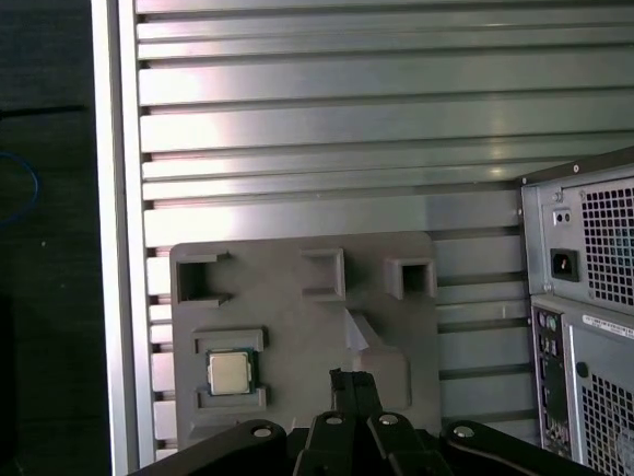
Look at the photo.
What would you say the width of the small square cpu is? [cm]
3.6
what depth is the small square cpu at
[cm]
34.1
